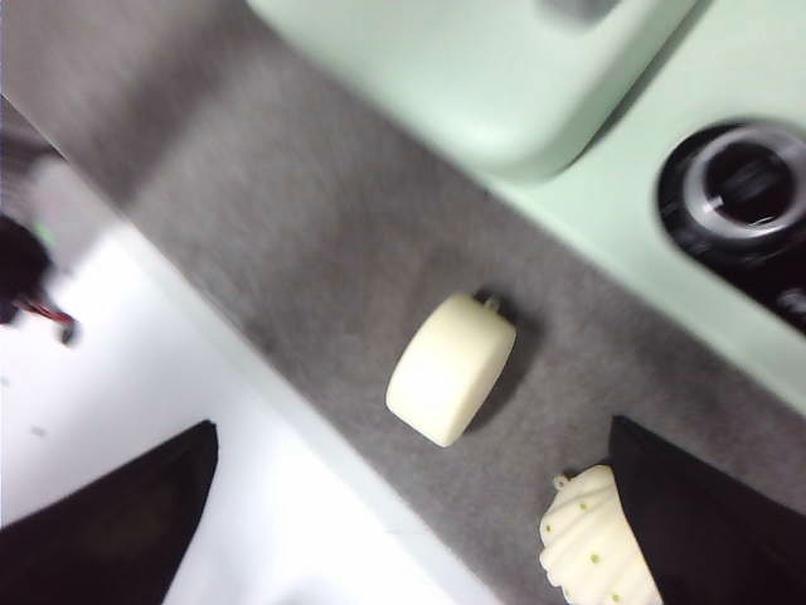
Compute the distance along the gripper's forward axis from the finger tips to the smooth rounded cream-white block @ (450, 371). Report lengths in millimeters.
100
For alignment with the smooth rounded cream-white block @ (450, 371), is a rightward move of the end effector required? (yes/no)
yes
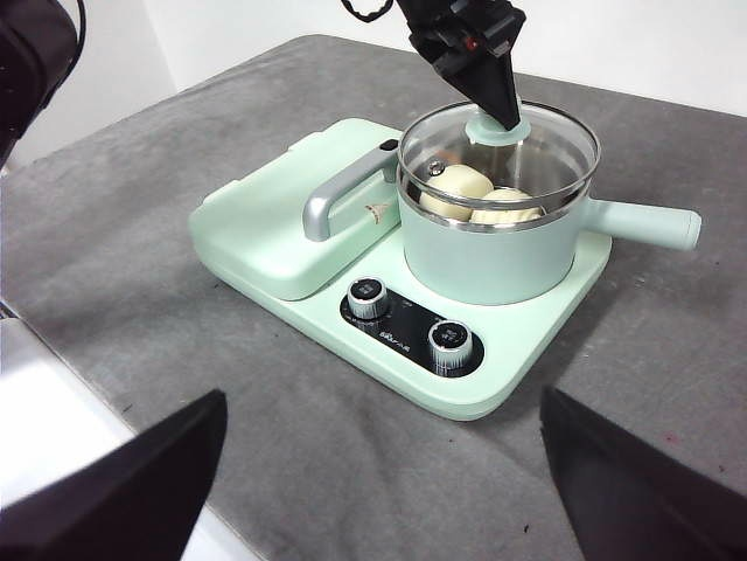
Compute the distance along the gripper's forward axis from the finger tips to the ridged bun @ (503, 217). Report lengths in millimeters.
275
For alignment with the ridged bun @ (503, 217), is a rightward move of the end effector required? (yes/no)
yes
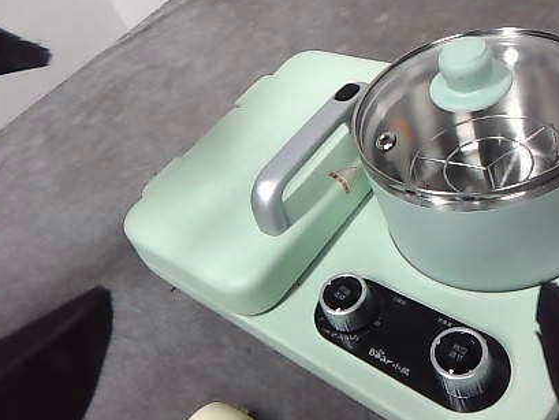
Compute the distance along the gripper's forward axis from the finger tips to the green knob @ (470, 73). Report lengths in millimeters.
231
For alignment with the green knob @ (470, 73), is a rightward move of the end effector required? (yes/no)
yes
